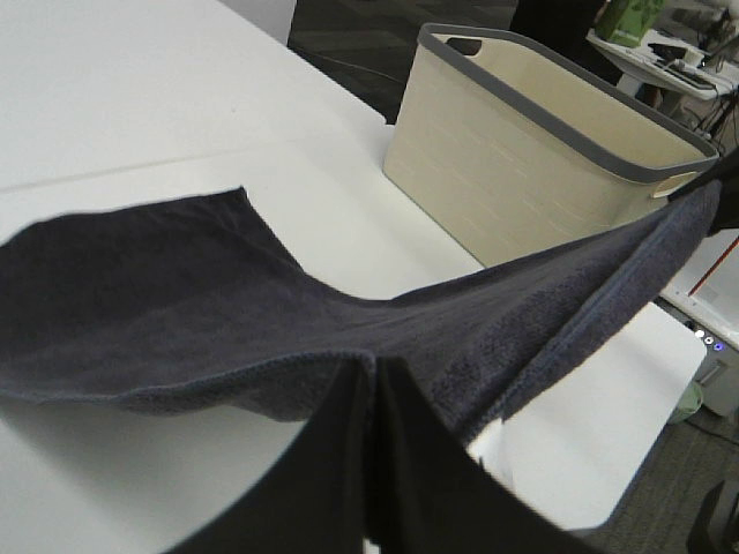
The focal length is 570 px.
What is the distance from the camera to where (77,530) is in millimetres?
335

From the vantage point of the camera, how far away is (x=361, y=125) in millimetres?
885

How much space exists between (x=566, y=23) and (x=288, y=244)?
6.478 feet

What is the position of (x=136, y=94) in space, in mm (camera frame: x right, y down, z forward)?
(-292, -200, 729)

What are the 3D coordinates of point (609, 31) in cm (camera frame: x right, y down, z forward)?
(91.6, -83.4, 217.8)

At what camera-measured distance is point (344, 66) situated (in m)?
3.195

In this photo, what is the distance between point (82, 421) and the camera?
38.3 centimetres

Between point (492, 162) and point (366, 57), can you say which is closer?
point (492, 162)

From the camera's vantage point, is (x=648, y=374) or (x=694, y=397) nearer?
(x=648, y=374)

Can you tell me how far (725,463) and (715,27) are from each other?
5.973ft

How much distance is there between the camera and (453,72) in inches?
27.64

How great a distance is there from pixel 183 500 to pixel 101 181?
347 millimetres

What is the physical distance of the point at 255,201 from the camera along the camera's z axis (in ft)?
2.110

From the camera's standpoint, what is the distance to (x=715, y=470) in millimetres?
1680

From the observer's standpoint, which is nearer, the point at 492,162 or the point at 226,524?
the point at 226,524

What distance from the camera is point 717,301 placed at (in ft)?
6.217

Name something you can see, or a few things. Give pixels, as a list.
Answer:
- towel (174, 300)

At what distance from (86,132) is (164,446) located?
0.397 m
